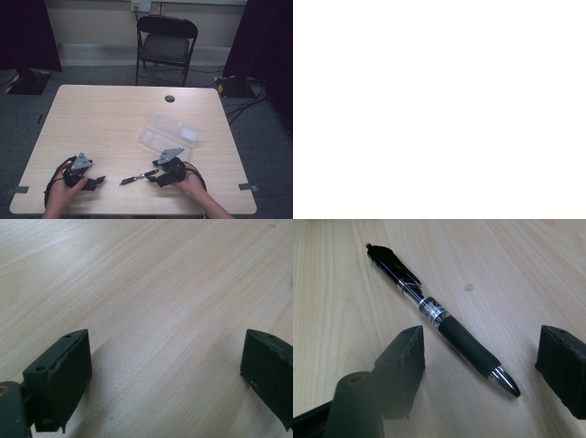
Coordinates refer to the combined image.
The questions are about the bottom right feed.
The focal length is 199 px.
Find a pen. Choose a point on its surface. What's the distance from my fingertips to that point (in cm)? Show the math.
Where the fingertips would meet: pixel (479, 343), depth ≈ 11.2 cm
Pen: pixel (441, 319), depth ≈ 11.1 cm
Ahead = object depth - fingertip depth = 11.1 - 11.2 = -0.1 cm
Right of the fingertips ≈ -2.1 cm
Down from the fingertips ≈ -1.3 cm
Straight-line distance = √(ahead² + right² + down²) = √((-0.1)² + (-2.1)² + (-1.3)²) = 2.5 cm
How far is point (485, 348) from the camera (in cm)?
10.4
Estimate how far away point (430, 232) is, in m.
0.166
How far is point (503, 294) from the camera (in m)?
0.130
